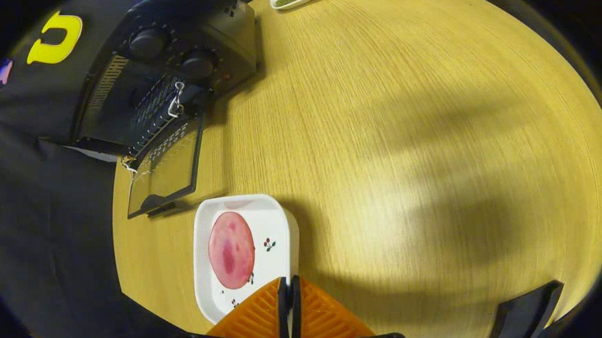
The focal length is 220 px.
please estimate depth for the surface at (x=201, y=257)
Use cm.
It's 20.1 centimetres away.

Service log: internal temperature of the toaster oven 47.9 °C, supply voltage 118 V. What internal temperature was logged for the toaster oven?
The logged internal temperature of the toaster oven was 47.9 °C.

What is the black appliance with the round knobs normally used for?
Toasting, baking or heating food.

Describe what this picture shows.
An orange and black gripper is over a light wooden table, next to a white dish holding a pink oval object, with an open black toaster oven nearby.

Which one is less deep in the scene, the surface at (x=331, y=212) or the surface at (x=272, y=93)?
The surface at (x=331, y=212) sits closer.

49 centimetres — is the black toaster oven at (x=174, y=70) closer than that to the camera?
Yes

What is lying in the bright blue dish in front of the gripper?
The dish is white rather than blue, and a pink oval object is lying in it.

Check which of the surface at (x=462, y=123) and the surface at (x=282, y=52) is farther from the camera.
The surface at (x=282, y=52), I'd say.

